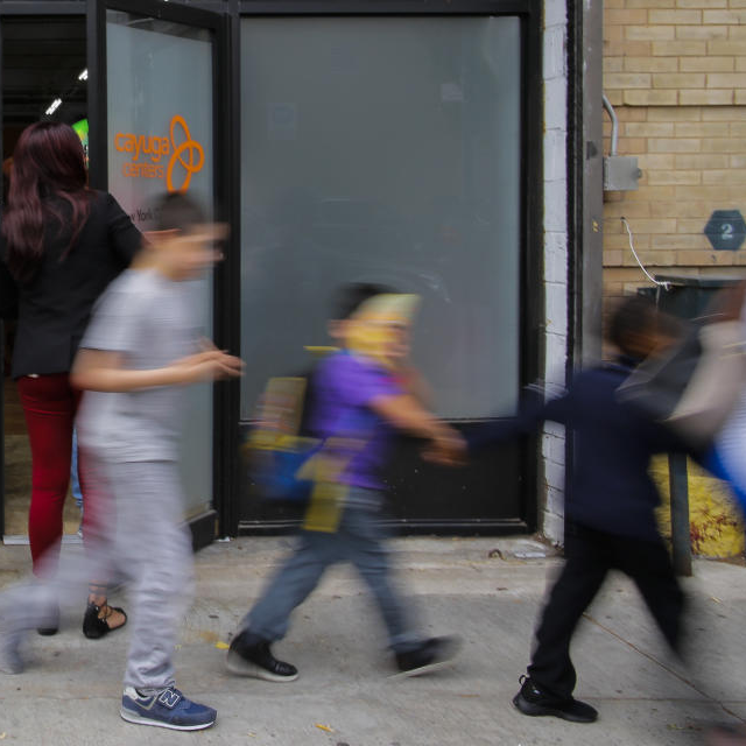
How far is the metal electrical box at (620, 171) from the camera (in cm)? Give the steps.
Edge pixels: (603, 173), (642, 173)
True span ≈ 17.8 cm
Span in the image = 642 − 603 = 39 px
Focal length ≈ 1180 px
Distance from the camera = focal length × true span ÷ span in the image = 1180 × 17.8 ÷ 39 = 538.6 cm
